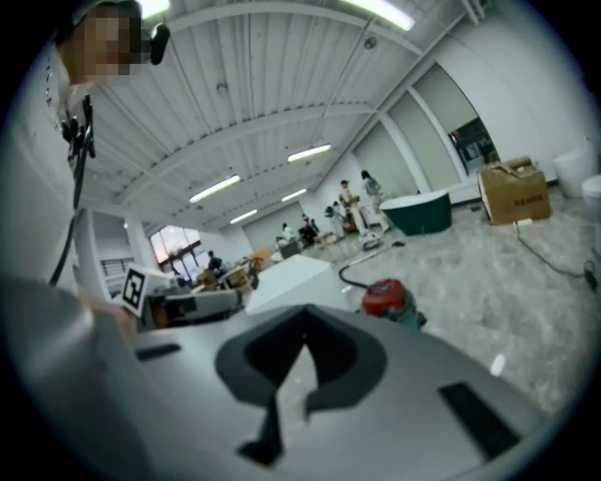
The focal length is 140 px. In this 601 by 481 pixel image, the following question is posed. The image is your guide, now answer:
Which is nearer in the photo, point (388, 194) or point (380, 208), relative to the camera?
point (380, 208)

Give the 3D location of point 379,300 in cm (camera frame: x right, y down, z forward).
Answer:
(37.1, 31.9, 61.2)

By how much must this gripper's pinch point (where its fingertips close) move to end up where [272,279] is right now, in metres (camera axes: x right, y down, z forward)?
(-0.332, 0.421, 1.352)

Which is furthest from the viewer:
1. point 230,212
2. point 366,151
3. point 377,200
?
point 230,212

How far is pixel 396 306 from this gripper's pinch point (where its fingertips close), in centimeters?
70.9

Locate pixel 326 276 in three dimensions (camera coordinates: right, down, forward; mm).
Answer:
(174, 328, 1086)

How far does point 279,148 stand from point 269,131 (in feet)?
2.299

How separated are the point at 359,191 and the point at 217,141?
4321 mm

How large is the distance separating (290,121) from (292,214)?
14.520ft

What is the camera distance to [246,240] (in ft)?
19.329

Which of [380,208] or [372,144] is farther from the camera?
[372,144]

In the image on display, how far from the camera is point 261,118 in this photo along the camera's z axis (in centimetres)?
191.1

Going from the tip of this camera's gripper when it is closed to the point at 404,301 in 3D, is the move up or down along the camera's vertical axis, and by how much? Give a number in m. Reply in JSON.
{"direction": "down", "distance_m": 0.276}

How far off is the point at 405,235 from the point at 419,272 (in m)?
1.337

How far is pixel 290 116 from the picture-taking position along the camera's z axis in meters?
2.032

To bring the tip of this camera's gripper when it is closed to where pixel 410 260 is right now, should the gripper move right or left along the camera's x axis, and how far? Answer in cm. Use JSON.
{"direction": "right", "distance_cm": 131.2}

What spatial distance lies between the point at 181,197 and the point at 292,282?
3.595 m

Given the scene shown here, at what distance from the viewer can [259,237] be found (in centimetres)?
601.8

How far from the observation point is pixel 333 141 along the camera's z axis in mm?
3734

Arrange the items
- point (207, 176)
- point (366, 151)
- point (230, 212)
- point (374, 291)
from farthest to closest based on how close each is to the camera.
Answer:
1. point (230, 212)
2. point (366, 151)
3. point (207, 176)
4. point (374, 291)

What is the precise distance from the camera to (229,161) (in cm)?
263.6

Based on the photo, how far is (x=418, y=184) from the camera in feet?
8.805

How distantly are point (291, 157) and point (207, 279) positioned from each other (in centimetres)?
558.7

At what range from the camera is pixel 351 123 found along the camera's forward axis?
3.083 m

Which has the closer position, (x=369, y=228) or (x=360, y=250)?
(x=360, y=250)

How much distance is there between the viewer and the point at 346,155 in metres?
4.328

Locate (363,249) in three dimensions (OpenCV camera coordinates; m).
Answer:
(1.208, 0.286, 2.733)
